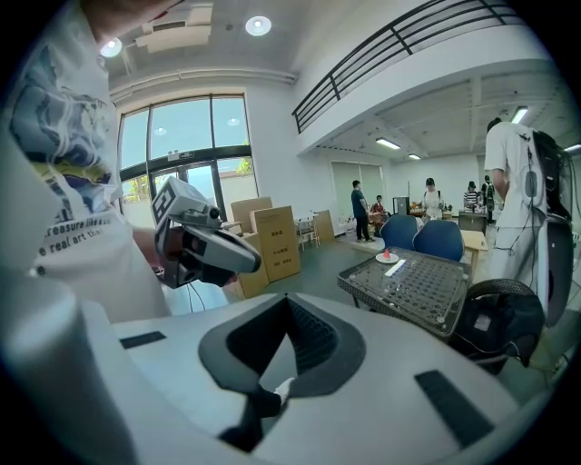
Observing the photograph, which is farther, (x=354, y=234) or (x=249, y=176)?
(x=354, y=234)

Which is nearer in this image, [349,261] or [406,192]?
[349,261]

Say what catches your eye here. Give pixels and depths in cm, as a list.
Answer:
- slice (387, 254): 79.1 cm

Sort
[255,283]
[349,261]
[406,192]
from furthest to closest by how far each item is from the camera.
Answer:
[406,192], [349,261], [255,283]

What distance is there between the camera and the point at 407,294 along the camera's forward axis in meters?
0.467

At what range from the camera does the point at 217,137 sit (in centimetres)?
276.9

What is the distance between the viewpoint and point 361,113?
163.4 cm

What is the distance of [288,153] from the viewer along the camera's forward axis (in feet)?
11.173

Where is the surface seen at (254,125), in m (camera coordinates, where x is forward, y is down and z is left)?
(2.950, -2.589, 0.889)

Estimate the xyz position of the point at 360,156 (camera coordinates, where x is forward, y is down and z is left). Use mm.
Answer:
(4615, -2756, -2766)

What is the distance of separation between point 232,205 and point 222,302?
5.038ft

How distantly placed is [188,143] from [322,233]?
4272mm

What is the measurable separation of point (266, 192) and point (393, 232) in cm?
285.5

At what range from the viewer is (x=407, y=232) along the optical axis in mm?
1160

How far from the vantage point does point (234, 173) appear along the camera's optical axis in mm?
3178

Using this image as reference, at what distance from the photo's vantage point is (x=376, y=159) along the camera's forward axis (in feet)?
16.465

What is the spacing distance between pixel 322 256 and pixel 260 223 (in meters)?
1.518

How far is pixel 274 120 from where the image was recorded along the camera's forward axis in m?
3.086
